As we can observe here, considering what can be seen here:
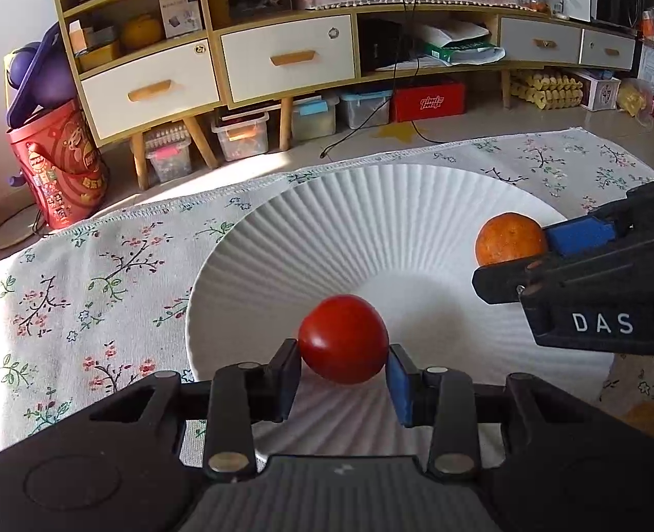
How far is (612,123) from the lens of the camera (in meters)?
1.214

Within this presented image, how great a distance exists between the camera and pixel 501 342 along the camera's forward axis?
0.552 feet

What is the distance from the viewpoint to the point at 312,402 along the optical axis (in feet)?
0.493

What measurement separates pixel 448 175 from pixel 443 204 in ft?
0.074

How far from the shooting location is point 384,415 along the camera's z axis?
14.6 centimetres

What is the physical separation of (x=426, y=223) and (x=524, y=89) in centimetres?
146.5

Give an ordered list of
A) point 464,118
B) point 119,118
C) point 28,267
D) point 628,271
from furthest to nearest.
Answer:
point 464,118 → point 119,118 → point 28,267 → point 628,271

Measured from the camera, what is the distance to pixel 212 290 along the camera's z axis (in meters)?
0.187

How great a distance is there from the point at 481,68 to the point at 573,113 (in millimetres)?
552

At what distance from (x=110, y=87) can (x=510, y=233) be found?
1008mm

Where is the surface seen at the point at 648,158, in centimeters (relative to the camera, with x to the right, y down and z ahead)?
(120.0, -40.4, 101.4)

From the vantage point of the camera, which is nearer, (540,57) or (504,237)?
(504,237)

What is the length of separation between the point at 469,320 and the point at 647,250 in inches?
4.90

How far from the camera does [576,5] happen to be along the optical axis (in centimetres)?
102.6

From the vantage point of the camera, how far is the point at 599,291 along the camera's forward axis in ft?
0.255

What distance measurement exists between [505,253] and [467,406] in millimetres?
99

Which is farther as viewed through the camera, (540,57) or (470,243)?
(540,57)

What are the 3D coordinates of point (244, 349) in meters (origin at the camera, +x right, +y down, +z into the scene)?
(-0.038, 0.038, 0.168)

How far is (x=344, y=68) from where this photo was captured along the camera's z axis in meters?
0.978

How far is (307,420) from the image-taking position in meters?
0.141

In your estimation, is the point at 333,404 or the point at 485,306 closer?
the point at 333,404

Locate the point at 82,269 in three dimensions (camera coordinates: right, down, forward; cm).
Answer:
(-19.0, 0.3, 25.3)

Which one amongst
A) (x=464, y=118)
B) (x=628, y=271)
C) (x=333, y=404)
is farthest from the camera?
(x=464, y=118)
